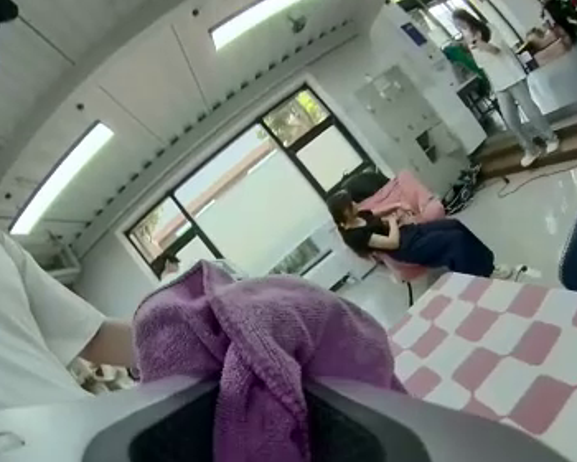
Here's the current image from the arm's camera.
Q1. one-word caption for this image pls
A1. Towel

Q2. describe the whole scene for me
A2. A crumpled purple cloth fills the lower middle of the view, right by the gripper, with a pink and white checkered surface to its right. Behind it is a bright room with big windows and long ceiling lights, tilted at an angle. One person in dark clothes is reclining on a pink seat, and another in a light top stands at the upper right.

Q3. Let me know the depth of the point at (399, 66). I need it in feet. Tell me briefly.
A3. Estimated at 10.4 feet.

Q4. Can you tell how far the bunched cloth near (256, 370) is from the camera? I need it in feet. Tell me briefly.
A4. It's 0.3 feet away.

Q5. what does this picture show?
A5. A tilted wrist-camera view of a bunched purple cloth held up close at the gripper, with a checkered surface and people in a bright room behind it.

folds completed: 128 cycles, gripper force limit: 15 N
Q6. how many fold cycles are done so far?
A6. 128 cycles have been completed.

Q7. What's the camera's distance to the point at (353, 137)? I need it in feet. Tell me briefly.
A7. Looks like 12.6 feet.

